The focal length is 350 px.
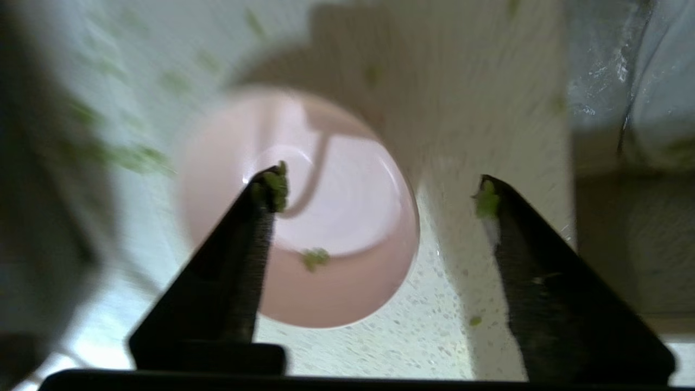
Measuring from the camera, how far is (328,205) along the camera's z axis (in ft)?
0.67

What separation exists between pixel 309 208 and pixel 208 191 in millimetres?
61

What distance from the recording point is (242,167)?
0.21 meters

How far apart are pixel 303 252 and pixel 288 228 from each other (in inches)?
0.72

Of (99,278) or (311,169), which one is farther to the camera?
(99,278)

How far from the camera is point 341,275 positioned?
0.21 metres

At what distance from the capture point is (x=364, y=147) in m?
0.18

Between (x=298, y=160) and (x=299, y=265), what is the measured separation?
6.9 centimetres

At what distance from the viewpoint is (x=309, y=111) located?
18.4 cm

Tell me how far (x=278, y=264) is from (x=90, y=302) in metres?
0.20

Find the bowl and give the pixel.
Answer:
[298, 212]

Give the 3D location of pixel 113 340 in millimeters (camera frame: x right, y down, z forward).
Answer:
(-216, 135, 318)

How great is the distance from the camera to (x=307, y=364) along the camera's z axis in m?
0.26

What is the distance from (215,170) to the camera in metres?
0.20

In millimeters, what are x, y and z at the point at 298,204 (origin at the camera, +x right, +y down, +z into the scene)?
(-30, 6, 208)

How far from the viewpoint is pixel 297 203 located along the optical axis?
0.21 metres
